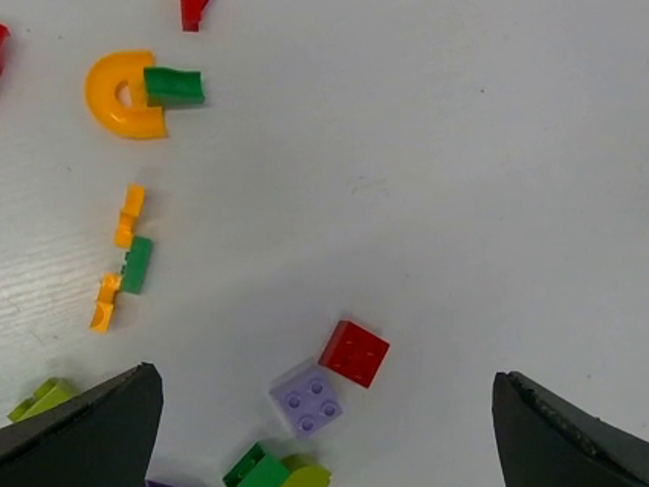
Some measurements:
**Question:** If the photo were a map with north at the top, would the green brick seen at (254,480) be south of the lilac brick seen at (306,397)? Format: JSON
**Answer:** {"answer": "yes"}

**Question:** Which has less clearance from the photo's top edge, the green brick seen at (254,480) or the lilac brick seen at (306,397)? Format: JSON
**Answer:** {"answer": "the lilac brick"}

